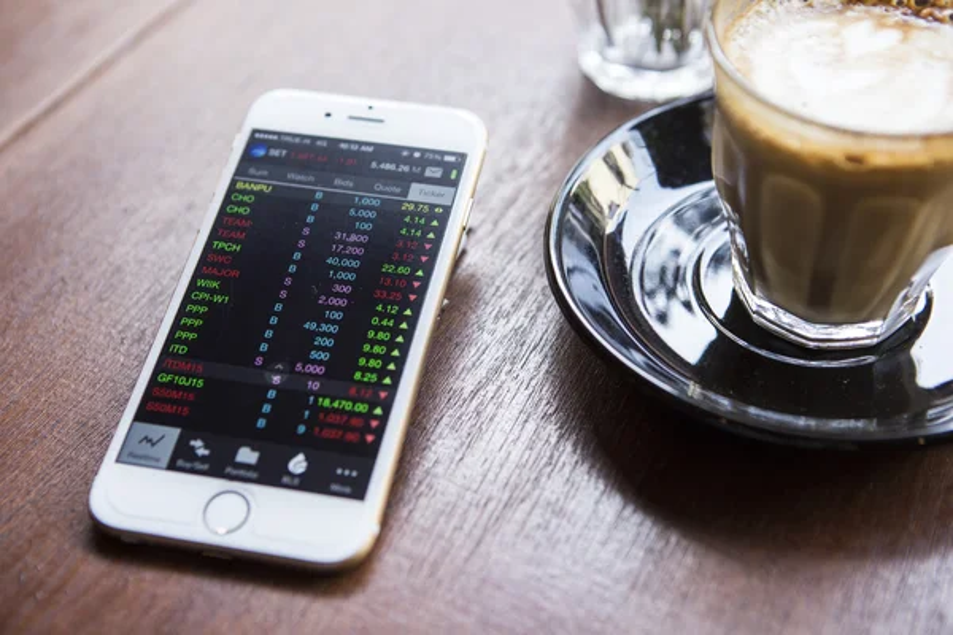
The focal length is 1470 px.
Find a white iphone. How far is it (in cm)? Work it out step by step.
Pixel: (294, 334)
Edge pixels: (204, 548), (399, 105)
Span in the image = √((399 − 204)² + (548 − 105)²) = 484 px
Physical span ≈ 11.3 cm
Distance = focal length × physical span ÷ span in the image = 1470 × 11.3 ÷ 484 = 34.3 cm
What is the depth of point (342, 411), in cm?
32.7
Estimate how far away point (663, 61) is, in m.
0.436
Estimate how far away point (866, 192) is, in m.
0.317
